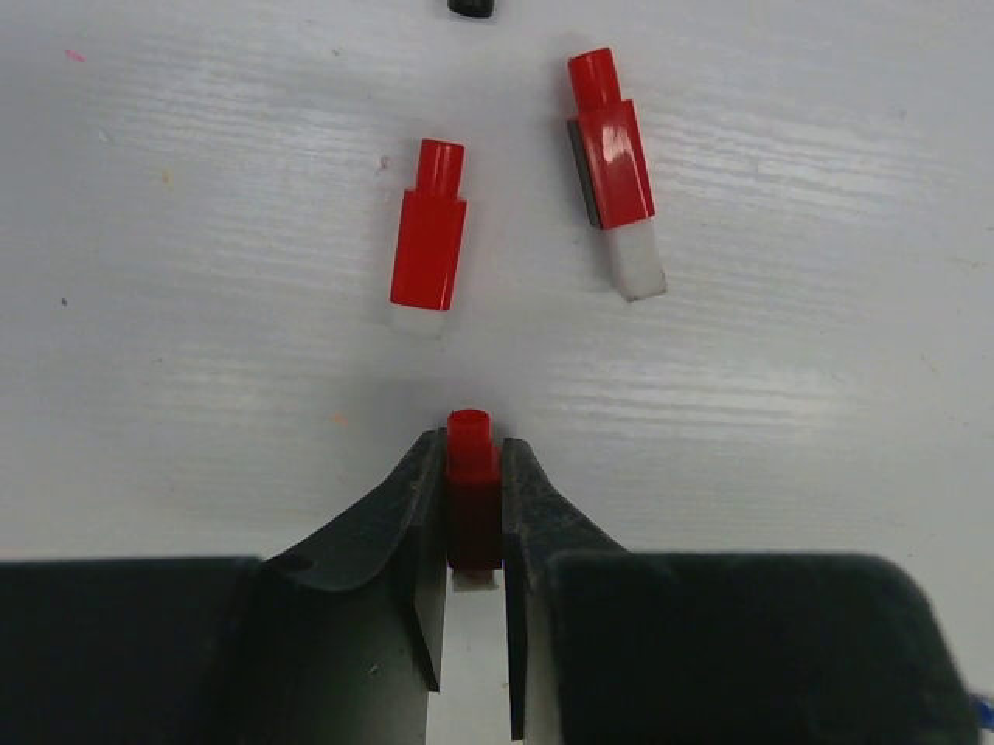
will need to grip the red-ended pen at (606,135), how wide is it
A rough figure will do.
about 13 mm
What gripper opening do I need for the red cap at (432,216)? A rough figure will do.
about 12 mm
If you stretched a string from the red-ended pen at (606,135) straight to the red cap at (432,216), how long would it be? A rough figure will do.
about 38 mm
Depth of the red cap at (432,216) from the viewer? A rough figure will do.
about 122 mm
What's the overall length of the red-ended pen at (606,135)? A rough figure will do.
about 49 mm
